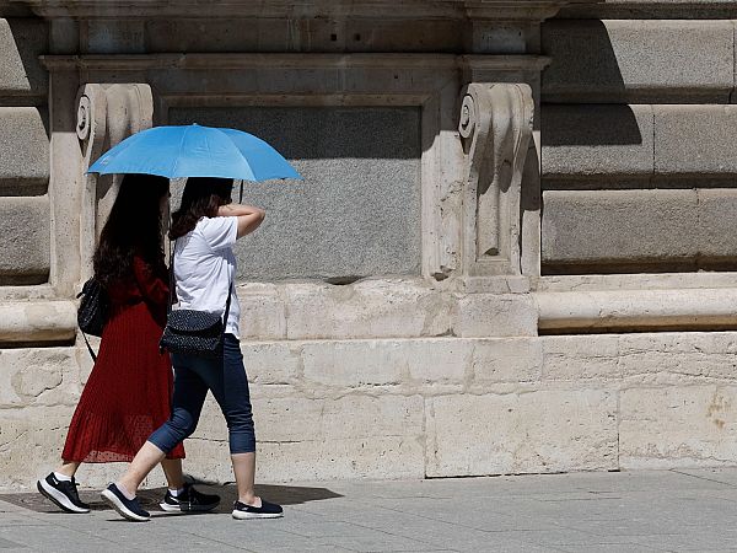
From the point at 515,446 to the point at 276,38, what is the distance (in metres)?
2.38

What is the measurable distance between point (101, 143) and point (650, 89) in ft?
11.1

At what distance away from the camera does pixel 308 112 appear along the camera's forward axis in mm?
20532

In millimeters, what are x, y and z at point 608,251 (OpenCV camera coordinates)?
(1252, -131, 21230)

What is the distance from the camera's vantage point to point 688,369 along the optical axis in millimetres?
21119

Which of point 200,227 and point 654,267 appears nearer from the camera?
point 200,227

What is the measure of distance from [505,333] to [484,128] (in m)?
1.10

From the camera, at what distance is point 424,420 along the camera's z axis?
20.3m

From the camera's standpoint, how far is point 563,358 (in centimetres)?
2073

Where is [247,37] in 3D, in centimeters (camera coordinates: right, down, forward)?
(-60, -118, 2019)

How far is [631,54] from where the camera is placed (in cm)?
2114

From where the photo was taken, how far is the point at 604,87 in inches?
832

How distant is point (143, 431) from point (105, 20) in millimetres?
2518

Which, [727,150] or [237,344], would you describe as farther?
[727,150]

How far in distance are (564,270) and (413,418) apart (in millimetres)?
1476

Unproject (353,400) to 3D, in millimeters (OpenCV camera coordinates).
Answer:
(-76, 611, 20157)

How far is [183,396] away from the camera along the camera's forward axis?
57.6 ft

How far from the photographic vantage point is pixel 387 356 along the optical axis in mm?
20281

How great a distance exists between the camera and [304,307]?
803 inches

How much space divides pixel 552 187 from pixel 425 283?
87 cm
